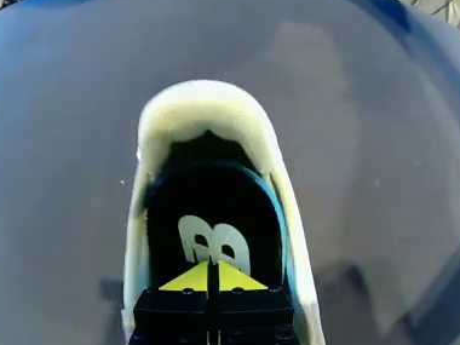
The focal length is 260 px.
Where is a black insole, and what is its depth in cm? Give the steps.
Position in the image: (210, 210)
Opposite edges: (147, 224), (279, 224)
Apparent size = 279 - 147 = 132 px
Actual size ≈ 5.4 cm
Depth = focal length * actual size / apparent size = 260 * 5.4 / 132 = 10.6 cm
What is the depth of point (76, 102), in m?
0.211
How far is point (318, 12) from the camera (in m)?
0.244
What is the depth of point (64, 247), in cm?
17.4
